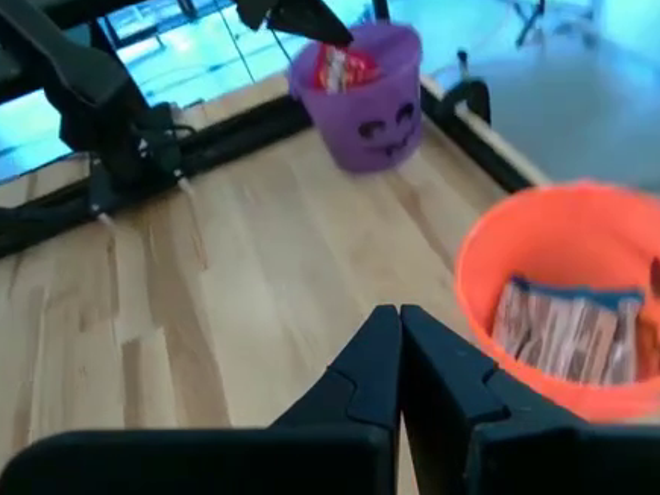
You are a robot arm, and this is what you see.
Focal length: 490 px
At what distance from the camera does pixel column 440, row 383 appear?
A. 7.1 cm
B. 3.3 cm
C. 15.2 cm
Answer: A. 7.1 cm
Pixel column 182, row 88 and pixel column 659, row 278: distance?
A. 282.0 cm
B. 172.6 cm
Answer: A. 282.0 cm
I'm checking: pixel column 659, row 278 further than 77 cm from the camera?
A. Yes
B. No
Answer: B. No
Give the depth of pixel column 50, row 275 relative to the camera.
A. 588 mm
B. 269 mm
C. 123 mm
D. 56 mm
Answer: A. 588 mm
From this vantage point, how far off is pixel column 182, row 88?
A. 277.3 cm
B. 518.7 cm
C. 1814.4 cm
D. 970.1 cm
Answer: A. 277.3 cm
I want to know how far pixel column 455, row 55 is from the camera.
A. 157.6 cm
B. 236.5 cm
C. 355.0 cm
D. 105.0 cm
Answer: B. 236.5 cm
